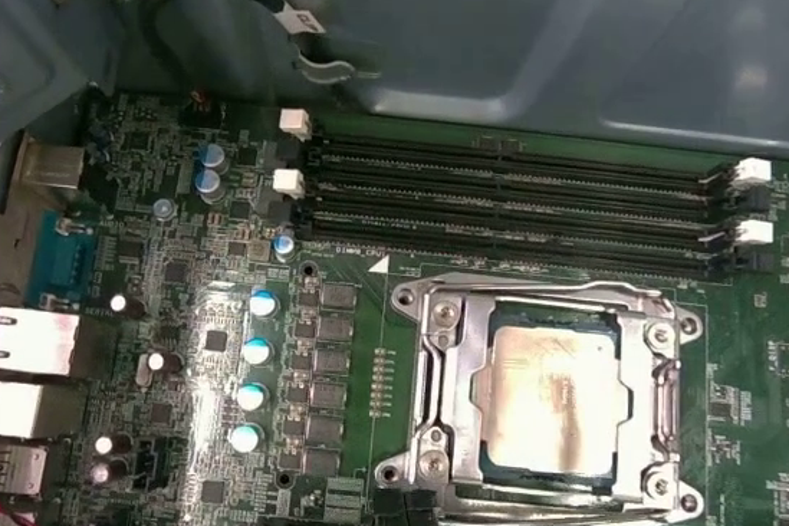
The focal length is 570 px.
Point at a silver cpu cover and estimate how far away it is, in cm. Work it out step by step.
Location: (546, 418)
Edge pixels: (414, 397), (676, 411)
Apparent size = √((676 - 414)² + (411 - 397)²) = 262 px
Actual size ≈ 8.2 cm
Distance from the camera = focal length · actual size / apparent size = 570 · 8.2 / 262 = 17.8 cm
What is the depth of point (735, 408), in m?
0.183
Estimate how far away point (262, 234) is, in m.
0.187
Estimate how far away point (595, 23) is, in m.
0.144
